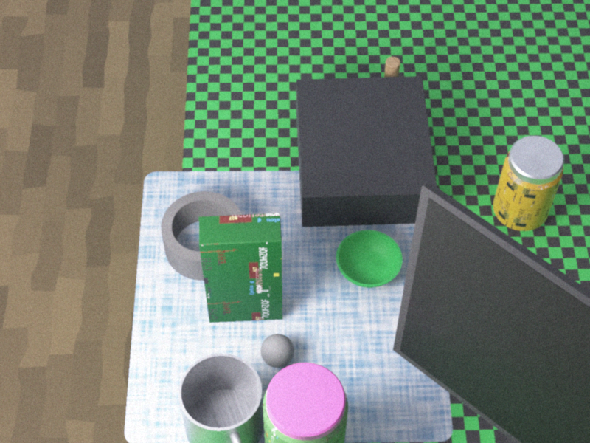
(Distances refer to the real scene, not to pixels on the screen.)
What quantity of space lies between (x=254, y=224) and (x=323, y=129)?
0.258 metres

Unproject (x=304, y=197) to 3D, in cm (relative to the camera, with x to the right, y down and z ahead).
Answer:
(1.1, -3.0, 134.6)

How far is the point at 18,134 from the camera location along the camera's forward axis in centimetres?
242.2

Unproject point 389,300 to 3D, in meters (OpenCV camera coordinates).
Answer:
(0.116, 0.098, 1.345)

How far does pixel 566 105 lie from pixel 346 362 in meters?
0.505

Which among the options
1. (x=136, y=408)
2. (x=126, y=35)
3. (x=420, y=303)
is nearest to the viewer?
(x=420, y=303)

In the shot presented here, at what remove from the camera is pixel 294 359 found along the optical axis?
130.1cm

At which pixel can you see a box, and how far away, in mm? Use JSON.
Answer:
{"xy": [362, 150], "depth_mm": 1385}

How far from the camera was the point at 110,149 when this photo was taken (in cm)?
240.0

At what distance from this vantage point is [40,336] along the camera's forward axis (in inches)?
84.59

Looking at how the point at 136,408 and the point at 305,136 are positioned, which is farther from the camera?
the point at 305,136

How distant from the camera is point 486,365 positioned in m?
1.064

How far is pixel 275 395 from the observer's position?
1.129 metres

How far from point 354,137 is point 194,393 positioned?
389mm

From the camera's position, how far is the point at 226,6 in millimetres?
1616

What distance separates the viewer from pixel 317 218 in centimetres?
138.6

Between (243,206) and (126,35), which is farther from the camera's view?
(126,35)

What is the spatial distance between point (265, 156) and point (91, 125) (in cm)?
106.3

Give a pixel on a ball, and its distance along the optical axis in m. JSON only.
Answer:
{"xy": [277, 351], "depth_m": 1.265}
